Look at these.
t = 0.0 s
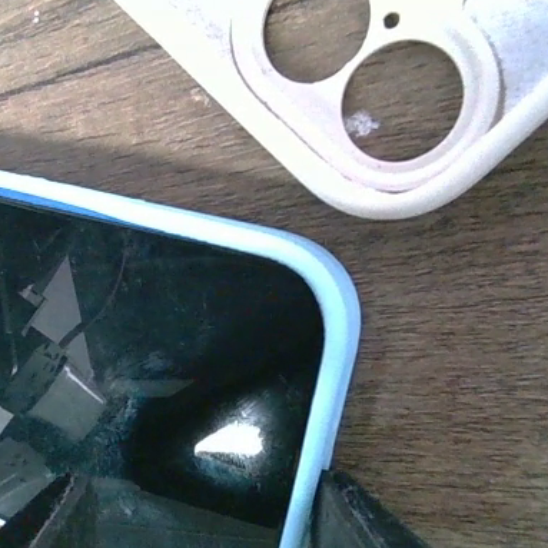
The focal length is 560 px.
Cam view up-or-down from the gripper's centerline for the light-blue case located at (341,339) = up
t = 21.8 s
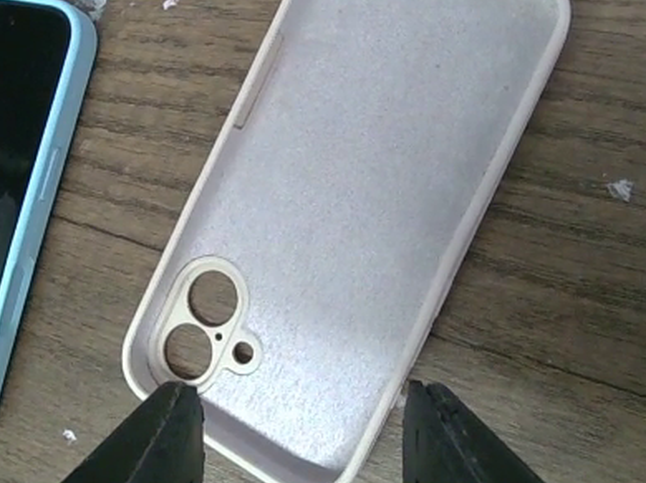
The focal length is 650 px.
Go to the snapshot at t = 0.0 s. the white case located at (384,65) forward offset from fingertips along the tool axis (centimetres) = 1.6
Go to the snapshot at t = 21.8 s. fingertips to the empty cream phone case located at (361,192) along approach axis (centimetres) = 9.3
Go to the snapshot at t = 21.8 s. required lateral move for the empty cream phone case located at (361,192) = right
